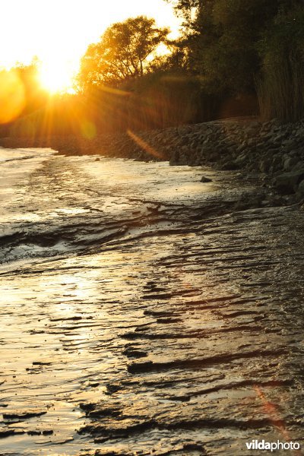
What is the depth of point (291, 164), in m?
12.945
